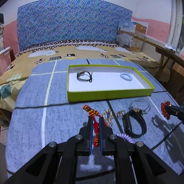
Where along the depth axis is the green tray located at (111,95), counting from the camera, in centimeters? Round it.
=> Depth: 21 cm.
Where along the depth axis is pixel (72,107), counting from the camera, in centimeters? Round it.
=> Depth: 20 cm.
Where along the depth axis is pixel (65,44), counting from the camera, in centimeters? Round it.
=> Depth: 104 cm.
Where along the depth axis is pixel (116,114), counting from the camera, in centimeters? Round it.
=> Depth: 19 cm.
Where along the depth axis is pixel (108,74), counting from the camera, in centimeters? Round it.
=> Depth: 32 cm.
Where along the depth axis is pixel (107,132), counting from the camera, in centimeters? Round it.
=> Depth: 8 cm.
